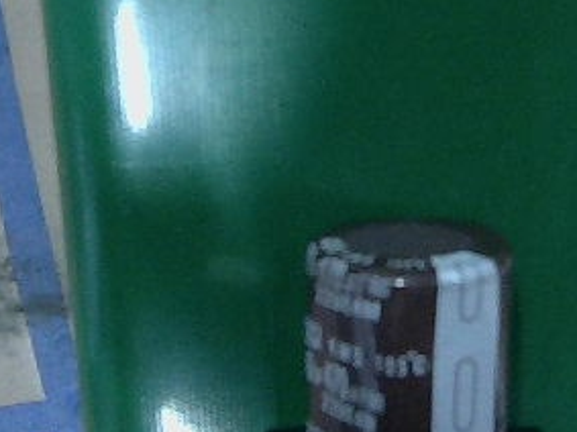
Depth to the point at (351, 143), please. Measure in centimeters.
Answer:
About 15.1 centimeters.
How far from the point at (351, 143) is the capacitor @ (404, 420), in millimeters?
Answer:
Best guess: 44 millimeters.
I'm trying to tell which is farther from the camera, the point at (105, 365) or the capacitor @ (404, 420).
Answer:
It's the point at (105, 365).
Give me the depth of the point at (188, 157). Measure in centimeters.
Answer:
Maybe 15.1 centimeters.
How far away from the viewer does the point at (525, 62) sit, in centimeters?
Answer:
14.6 centimeters or so.
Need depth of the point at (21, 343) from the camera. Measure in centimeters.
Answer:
That's 24.3 centimeters.
